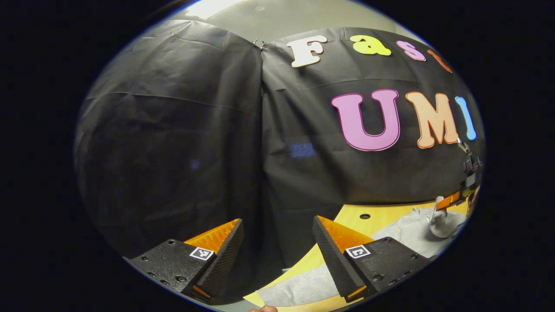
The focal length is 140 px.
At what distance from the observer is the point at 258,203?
0.639m

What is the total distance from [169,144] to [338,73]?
2.674 ft

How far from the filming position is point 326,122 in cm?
63.2

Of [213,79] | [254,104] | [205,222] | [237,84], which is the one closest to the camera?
[205,222]

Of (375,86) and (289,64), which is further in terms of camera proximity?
(289,64)

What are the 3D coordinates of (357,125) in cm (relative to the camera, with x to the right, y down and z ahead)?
(37.3, -17.2, 55.5)

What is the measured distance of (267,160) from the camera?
2.414ft

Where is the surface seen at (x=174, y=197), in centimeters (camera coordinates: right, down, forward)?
(-29.1, 12.7, 30.1)

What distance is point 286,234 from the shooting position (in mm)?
735

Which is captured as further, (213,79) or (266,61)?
(266,61)

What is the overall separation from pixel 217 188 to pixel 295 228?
54.7 cm

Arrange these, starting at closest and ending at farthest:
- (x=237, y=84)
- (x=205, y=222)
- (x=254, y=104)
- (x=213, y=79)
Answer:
(x=205, y=222), (x=213, y=79), (x=237, y=84), (x=254, y=104)

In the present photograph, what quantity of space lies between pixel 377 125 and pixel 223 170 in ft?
2.240

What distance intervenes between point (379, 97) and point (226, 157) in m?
0.725

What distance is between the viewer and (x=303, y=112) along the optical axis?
2.202 feet

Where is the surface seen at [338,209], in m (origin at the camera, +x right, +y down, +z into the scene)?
(0.335, 0.324, 0.661)

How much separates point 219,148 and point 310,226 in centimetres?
66.2

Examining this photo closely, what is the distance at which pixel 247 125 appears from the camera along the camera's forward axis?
0.612 m

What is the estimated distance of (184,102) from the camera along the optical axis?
1.116 ft

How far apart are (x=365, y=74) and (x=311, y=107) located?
37.8cm

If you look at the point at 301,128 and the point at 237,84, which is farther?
the point at 301,128

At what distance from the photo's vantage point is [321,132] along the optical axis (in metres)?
0.648

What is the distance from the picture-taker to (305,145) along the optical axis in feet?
2.262
